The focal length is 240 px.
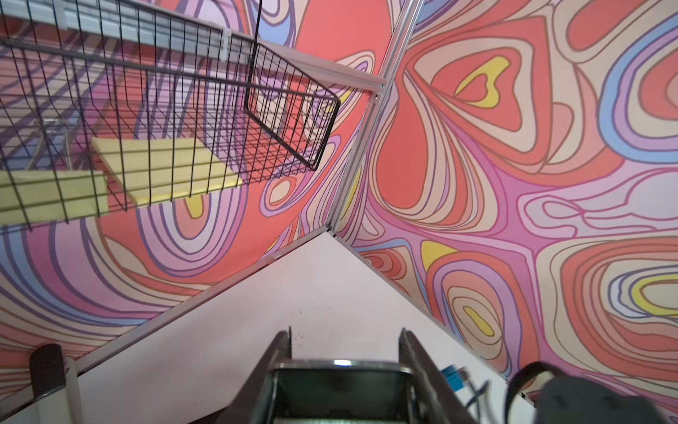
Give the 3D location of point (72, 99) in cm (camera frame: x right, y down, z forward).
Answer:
(-26.9, -10.7, 24.7)

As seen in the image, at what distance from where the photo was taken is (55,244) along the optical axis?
30.2 cm

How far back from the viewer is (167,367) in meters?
0.405

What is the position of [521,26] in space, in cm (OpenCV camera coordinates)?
(35.7, -33.9, 46.2)

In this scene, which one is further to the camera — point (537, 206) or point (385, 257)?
point (385, 257)

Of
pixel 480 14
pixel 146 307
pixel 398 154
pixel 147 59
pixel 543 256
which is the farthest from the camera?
pixel 398 154

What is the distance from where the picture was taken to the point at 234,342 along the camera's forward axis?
465mm

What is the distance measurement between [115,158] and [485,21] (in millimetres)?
655

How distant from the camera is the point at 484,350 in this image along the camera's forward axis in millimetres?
674

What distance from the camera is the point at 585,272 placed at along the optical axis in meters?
0.498

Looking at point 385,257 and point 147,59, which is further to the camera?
point 385,257

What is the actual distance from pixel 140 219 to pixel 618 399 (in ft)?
1.737

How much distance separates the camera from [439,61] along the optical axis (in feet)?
1.842

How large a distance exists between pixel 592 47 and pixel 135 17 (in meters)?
0.668

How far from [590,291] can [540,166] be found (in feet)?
0.878

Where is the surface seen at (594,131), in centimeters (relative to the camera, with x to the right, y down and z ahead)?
(47.4, -14.0, 43.9)

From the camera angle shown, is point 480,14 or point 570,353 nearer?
point 480,14

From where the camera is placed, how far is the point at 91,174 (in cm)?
13.3

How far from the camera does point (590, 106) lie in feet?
1.423

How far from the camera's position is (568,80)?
0.442 m

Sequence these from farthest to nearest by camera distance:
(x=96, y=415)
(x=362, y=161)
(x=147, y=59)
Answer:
(x=362, y=161), (x=96, y=415), (x=147, y=59)

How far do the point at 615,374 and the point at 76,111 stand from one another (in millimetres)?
1004

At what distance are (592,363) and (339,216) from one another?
0.716m
